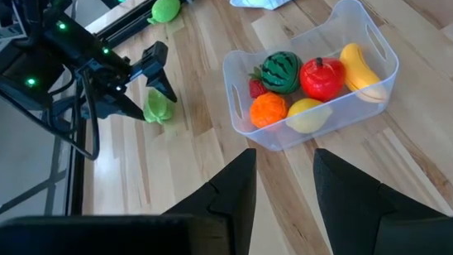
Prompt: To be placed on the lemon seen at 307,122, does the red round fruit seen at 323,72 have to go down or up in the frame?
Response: down

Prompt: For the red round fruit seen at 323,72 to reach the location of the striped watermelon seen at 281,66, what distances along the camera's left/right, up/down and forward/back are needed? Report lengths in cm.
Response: left: 5.0 cm, up: 1.1 cm, forward: 2.2 cm

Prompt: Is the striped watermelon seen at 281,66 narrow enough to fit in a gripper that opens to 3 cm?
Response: no

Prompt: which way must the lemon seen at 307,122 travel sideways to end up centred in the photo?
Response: left

